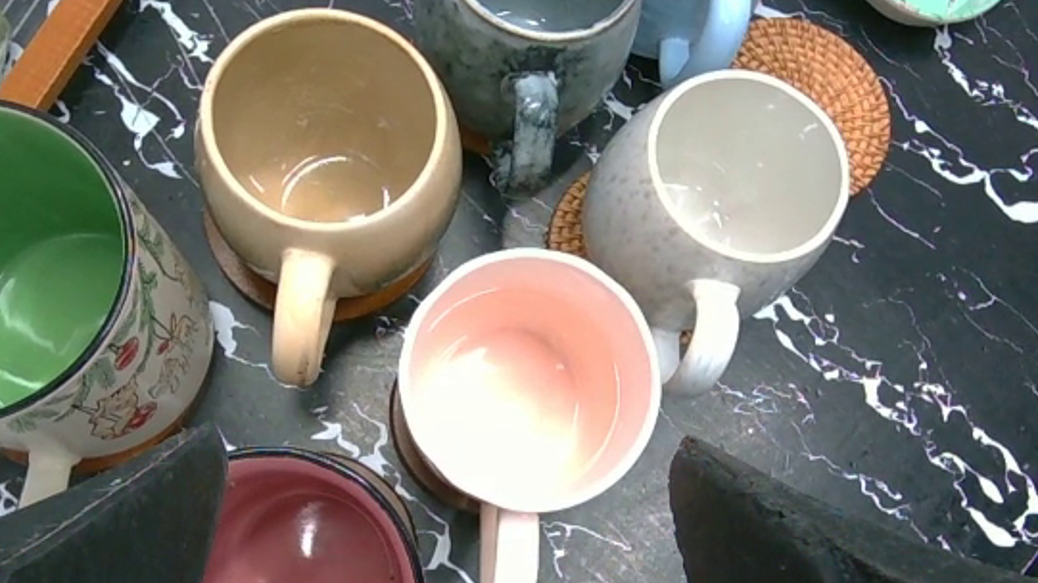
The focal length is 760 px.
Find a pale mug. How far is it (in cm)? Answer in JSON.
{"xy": [720, 190], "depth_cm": 33.2}
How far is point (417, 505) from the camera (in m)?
0.332
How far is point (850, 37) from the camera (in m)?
0.401
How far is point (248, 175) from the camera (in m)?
0.305
